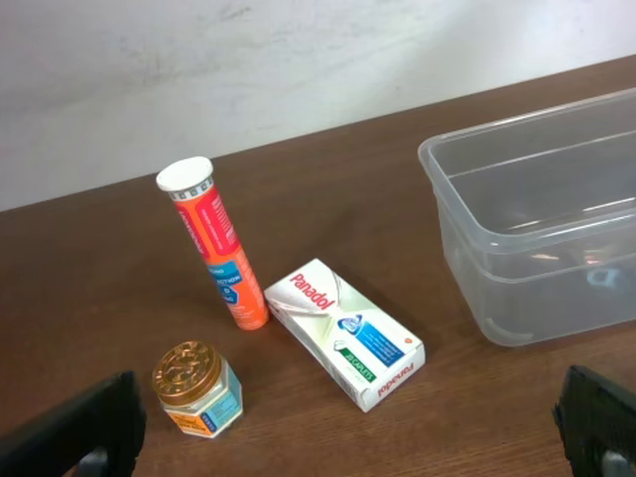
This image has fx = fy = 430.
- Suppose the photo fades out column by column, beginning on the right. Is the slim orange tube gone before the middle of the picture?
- no
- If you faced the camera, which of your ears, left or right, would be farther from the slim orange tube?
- left
